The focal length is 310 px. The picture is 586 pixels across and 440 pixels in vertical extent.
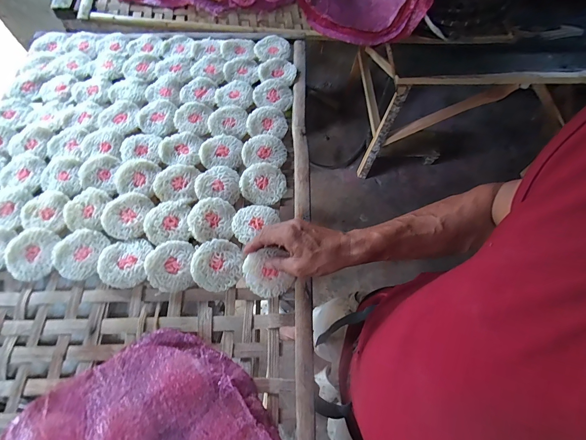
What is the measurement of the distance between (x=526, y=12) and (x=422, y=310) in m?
1.126

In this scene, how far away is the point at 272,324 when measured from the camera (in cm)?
45.6

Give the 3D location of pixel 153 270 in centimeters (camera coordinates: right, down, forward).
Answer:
(-20.7, 7.5, 46.2)

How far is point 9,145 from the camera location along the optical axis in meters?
0.553

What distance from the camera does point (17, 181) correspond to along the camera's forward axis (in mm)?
522

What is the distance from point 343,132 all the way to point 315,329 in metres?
1.203

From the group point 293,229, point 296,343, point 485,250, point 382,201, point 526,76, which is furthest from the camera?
point 382,201

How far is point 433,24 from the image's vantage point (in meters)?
0.842

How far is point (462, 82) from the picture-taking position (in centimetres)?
103.2

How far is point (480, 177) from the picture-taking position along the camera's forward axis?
153.4cm

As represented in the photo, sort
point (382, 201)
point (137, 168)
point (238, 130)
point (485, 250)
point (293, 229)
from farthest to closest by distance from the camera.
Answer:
point (382, 201) → point (238, 130) → point (137, 168) → point (293, 229) → point (485, 250)

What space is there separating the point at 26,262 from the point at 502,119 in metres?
2.027

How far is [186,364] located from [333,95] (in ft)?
5.336

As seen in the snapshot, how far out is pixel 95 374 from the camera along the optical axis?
414 millimetres

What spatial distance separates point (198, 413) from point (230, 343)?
91 millimetres

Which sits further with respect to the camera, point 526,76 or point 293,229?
point 526,76

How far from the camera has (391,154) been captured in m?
1.526

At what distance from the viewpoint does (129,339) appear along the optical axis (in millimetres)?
435

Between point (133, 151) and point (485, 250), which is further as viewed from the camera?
point (133, 151)

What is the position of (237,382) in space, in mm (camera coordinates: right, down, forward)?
(-74, 218, 418)

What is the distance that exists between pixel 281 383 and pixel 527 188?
14.53 inches

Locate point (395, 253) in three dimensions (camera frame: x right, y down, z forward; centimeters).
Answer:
(13.5, 4.4, 41.3)

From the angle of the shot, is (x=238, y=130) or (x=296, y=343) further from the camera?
(x=238, y=130)
